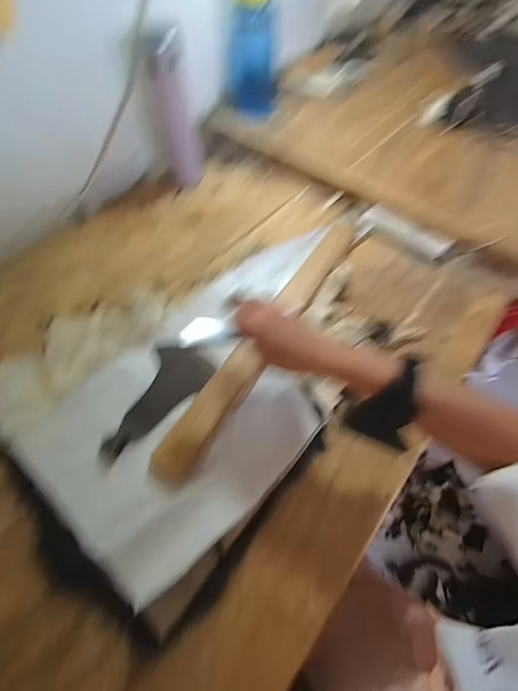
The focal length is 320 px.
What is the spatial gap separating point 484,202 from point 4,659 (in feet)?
2.93

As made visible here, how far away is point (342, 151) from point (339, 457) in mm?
589

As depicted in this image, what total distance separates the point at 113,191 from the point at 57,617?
65.3 centimetres

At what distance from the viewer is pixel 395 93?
0.80 meters

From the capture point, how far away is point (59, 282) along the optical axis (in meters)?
0.55

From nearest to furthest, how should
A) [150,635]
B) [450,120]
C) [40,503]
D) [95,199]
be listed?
[150,635] < [40,503] < [95,199] < [450,120]

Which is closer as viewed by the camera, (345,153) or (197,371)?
(197,371)

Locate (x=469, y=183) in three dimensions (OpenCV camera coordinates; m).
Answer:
(0.398, -0.307, 0.606)

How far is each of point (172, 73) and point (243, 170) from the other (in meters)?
0.19

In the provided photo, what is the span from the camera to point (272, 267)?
0.53m

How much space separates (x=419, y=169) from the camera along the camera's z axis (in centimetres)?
61.6

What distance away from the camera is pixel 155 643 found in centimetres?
29.8

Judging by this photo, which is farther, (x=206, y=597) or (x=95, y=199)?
(x=95, y=199)

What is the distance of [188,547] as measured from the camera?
327 millimetres

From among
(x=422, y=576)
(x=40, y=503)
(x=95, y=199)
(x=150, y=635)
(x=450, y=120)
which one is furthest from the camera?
(x=422, y=576)

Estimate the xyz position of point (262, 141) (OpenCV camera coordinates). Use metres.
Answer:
(0.006, -0.427, 0.672)

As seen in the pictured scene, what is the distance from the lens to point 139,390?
1.392 ft

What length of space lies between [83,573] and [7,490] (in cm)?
14.2

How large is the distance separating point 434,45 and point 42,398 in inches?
51.79

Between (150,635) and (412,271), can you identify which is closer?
(150,635)

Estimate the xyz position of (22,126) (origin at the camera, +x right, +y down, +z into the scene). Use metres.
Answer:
(-0.350, -0.323, 0.473)

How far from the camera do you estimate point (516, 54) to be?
0.86 m

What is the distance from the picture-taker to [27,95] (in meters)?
0.46
